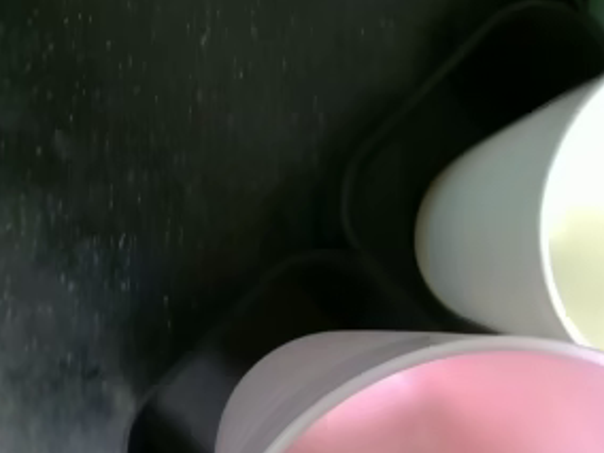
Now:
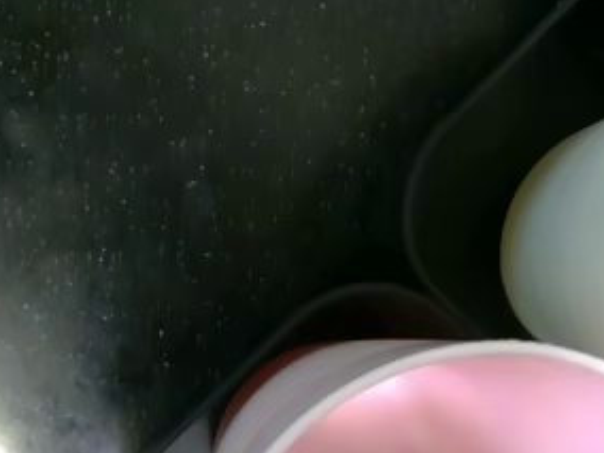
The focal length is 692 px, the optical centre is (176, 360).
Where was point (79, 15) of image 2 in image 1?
[108, 64]
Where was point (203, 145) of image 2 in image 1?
[197, 160]
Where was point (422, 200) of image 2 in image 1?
[357, 204]
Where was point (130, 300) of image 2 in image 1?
[143, 275]
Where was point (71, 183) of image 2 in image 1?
[99, 186]
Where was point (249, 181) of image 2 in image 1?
[231, 187]
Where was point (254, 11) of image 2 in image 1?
[234, 65]
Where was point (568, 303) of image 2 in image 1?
[456, 265]
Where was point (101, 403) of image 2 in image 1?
[119, 353]
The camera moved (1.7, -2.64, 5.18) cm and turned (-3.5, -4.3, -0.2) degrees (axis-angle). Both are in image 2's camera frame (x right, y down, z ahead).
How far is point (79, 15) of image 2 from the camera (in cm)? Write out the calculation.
Match in image 1: (108, 64)
Lens distortion: small
Corrected for the turn = (108, 64) rotated by (3.5, 4.3, 0.2) degrees = (160, 14)
Disparity in x = 160 - 79 = 81 px
Pixels from centre = 160 - 176 = -16 px
Depth = (focal length * move right - pixels from centre * move ahead) / disparity = (692 * 1.7 - (-16) * 5.18) / 81 = (1176.4 - (-82.88)) / 81 = 1259.28 / 81 = 15.5 cm
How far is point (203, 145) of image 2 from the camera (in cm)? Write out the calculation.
Match in image 1: (197, 160)
Lens distortion: small
Corrected for the turn = (197, 160) rotated by (3.5, 4.3, 0.2) degrees = (251, 112)
Disparity in x = 251 - 203 = 48 px
Pixels from centre = 251 - 176 = 75 px
Depth = (focal length * move right - pixels from centre * move ahead) / disparity = (692 * 1.7 - 75 * 5.18) / 48 = (1176.4 - 388.5) / 48 = 787.9 / 48 = 16.4 cm
